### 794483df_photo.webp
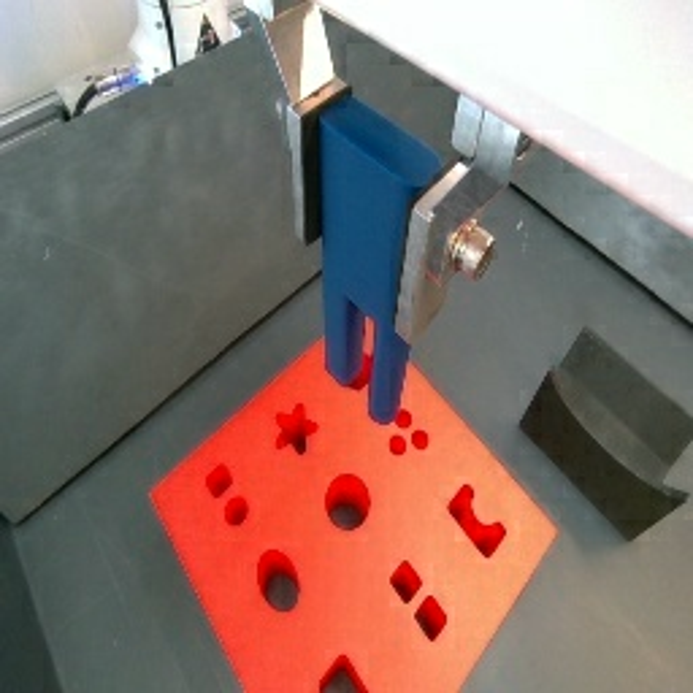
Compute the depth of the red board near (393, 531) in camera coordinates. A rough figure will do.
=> About 0.32m.
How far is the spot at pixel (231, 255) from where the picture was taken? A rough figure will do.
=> About 0.45m.
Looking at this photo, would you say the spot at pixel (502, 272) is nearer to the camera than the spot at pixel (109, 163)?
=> Nope.
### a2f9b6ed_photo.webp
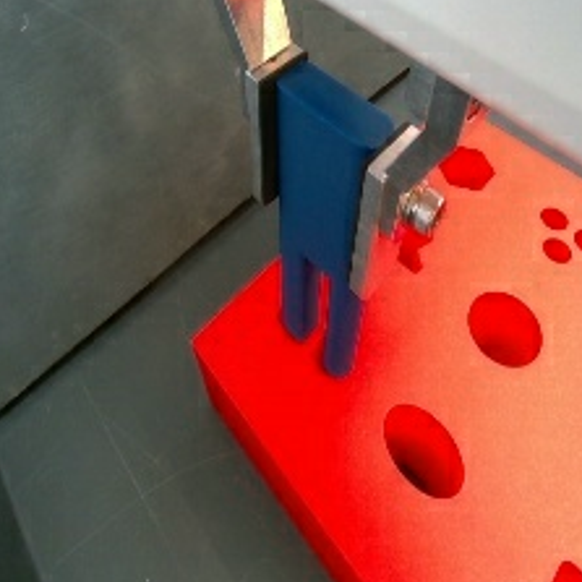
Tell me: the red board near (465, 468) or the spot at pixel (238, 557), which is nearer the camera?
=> The red board near (465, 468).
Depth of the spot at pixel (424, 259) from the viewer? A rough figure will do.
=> About 0.23m.
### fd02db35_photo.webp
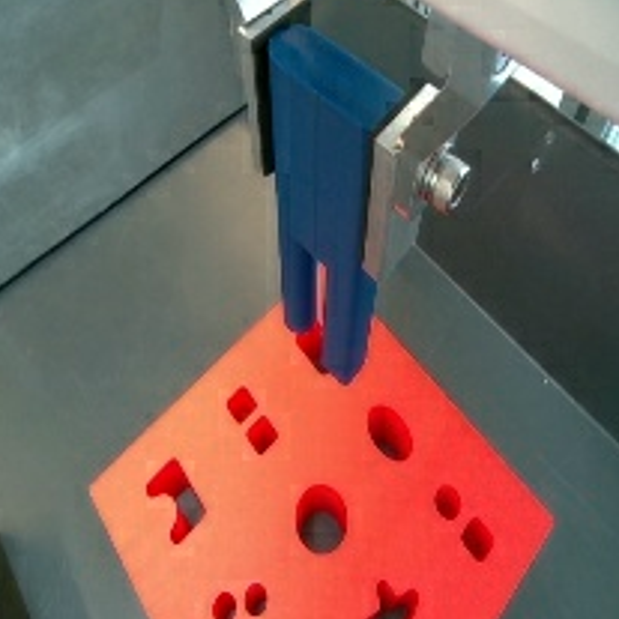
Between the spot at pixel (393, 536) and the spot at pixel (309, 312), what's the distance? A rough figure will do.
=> About 0.18m.
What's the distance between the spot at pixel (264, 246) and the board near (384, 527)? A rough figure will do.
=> About 0.25m.
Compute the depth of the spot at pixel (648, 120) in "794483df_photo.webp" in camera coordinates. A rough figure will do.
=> About 0.06m.
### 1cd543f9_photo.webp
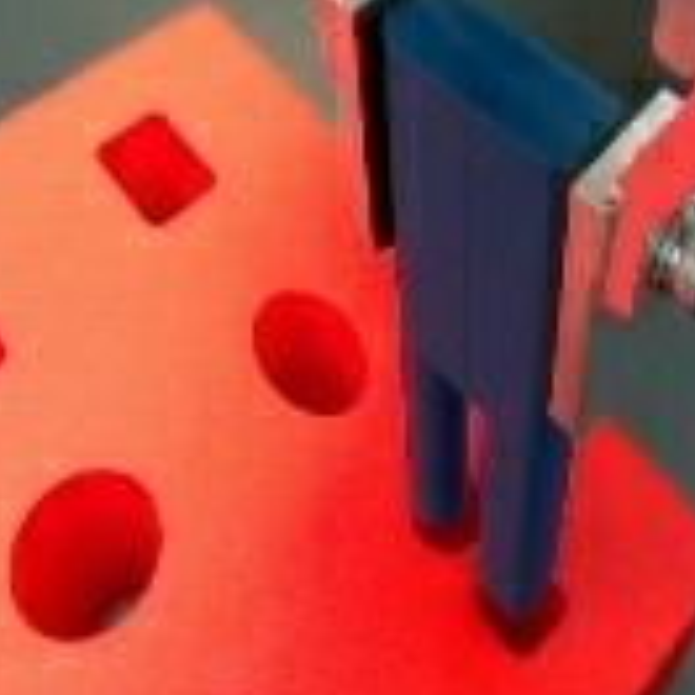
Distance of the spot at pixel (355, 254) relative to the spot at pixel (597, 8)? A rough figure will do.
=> About 0.13m.
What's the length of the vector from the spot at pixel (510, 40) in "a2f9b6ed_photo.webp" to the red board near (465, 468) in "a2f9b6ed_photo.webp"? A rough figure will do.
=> About 0.14m.
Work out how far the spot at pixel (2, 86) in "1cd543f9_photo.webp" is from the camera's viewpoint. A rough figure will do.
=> About 0.37m.
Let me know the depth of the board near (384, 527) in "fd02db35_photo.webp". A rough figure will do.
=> About 0.31m.
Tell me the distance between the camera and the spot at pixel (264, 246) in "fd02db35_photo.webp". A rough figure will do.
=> About 0.48m.
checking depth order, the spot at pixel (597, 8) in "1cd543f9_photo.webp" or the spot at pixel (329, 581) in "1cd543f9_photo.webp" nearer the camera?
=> The spot at pixel (329, 581) in "1cd543f9_photo.webp".
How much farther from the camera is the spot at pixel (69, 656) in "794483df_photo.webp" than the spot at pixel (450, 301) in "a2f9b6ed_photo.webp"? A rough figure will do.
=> 0.11m.
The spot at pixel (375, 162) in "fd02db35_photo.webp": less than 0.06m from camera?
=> Nope.
